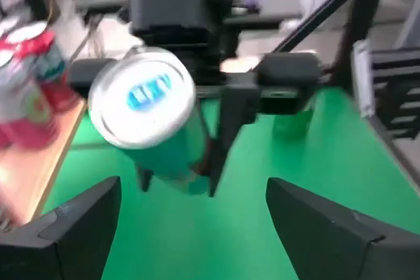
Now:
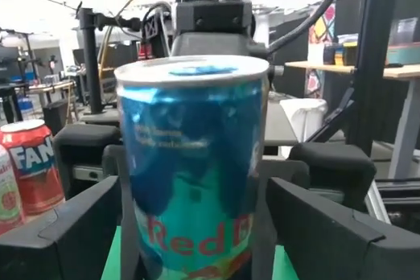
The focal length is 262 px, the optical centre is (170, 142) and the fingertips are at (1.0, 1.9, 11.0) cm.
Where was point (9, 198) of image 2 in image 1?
[38, 104]
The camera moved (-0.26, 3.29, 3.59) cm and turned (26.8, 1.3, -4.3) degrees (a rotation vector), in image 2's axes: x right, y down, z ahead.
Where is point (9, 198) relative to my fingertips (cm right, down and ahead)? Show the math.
Match in image 1: (38, 104)
Lens distortion: small
With the camera's turn undone = (38, 104) rotated by (-26.8, -1.3, 4.3) degrees = (24, 219)
Shift in y = 219 - 198 = 21 px
Pixels from centre = 219 - 142 = 77 px
Depth = (focal length * move down - pixels from centre * move ahead) / shift = (262 * 3.29 - 77 * 3.59) / 21 = (861.98 - 276.43) / 21 = 585.55 / 21 = 27.9 cm
Right of the camera ~ -17.4 cm
Down from the camera ~ 6.0 cm
From the fingertips = (right, down, depth) - fingertips = (-17.4, 6.0, 27.9) - (1.0, 1.9, 11.0) = (-18.4, 4.1, 16.9) cm
If I closed now, would that point be between the fingertips? no
